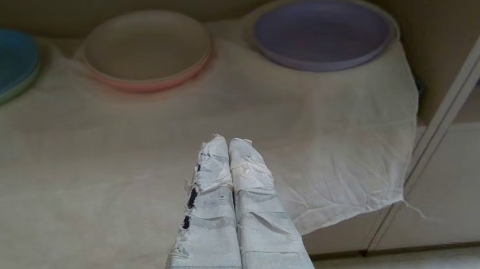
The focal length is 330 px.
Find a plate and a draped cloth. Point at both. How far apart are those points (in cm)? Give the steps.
Plate: at (322, 32), depth: about 53.5 cm
Draped cloth: at (76, 185), depth: about 44.2 cm
Gap across the image: about 43.9 cm
Depth gap = 53.5 - 44.2 = 9.3 cm
Total distance = sqrt(gap across the image^2 + depth gap^2) = sqrt(43.9^2 + 9.3^2) = 44.9 cm
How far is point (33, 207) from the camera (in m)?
0.439
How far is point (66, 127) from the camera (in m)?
0.462
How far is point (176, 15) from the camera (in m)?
0.576
